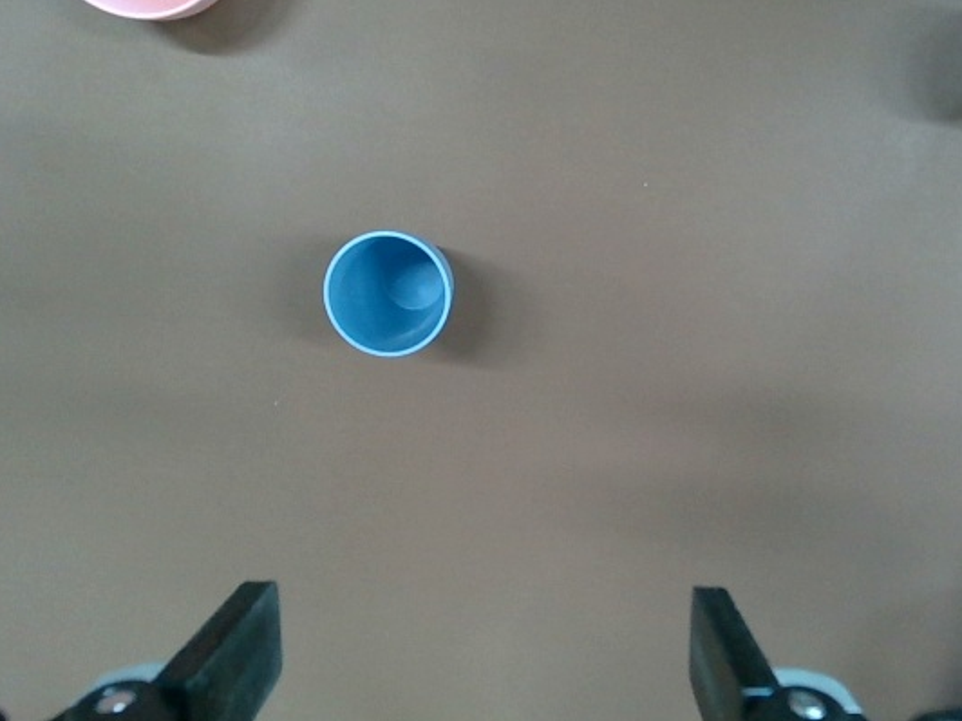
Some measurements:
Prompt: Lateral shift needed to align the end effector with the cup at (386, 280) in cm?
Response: 10.2 cm to the left

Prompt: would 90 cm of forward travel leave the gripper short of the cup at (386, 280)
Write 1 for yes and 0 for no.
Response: 0

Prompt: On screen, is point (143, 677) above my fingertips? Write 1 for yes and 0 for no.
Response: 0

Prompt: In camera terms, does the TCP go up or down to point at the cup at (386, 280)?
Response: Up

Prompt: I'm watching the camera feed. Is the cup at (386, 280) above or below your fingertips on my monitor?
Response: Above

